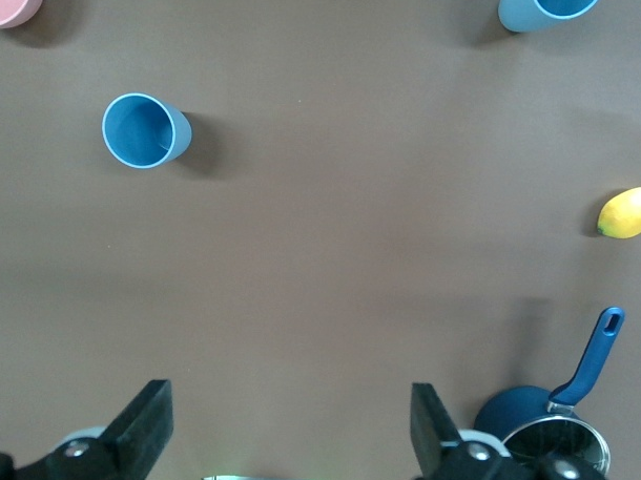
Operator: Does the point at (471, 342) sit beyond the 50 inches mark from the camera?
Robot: nope
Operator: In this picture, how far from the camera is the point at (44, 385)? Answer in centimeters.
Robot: 63.2 centimeters
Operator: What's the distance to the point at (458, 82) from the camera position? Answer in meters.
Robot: 0.528 meters
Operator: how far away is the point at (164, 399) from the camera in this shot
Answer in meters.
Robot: 0.142 meters
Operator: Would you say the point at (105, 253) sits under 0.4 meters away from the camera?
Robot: nope
